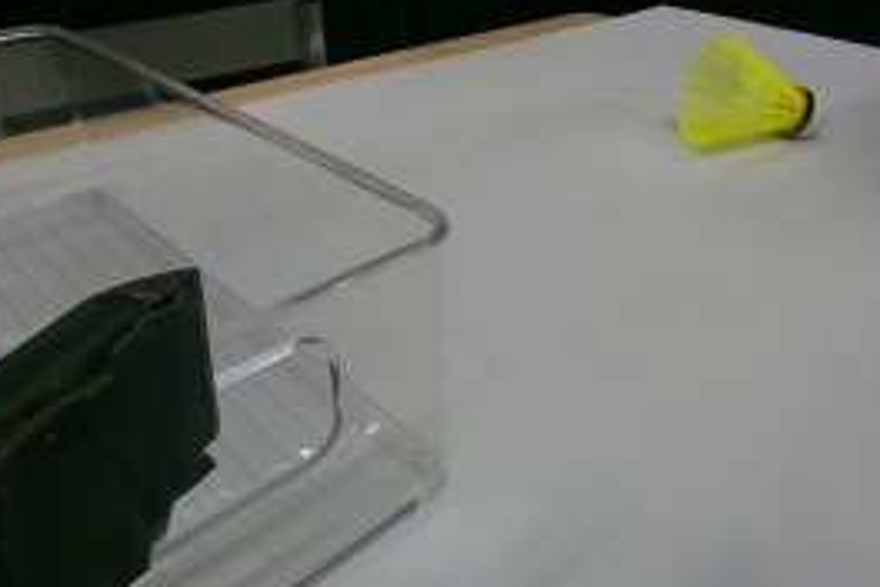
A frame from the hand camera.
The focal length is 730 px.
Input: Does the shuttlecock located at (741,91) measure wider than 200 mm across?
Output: no
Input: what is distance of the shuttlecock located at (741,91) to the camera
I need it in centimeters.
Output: about 39.1 cm
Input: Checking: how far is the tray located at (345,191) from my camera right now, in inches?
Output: about 7.0 in
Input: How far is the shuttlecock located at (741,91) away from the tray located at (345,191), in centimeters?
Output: about 28.2 cm
